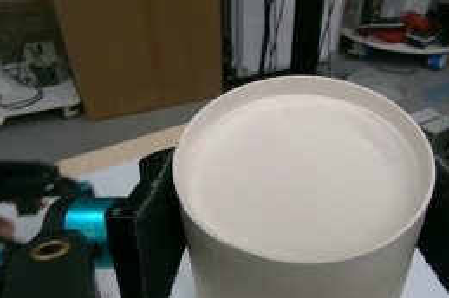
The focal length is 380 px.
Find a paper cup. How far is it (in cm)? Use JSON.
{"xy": [305, 163], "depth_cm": 9.3}
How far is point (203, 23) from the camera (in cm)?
192.5
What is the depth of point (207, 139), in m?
0.099
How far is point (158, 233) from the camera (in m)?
0.085
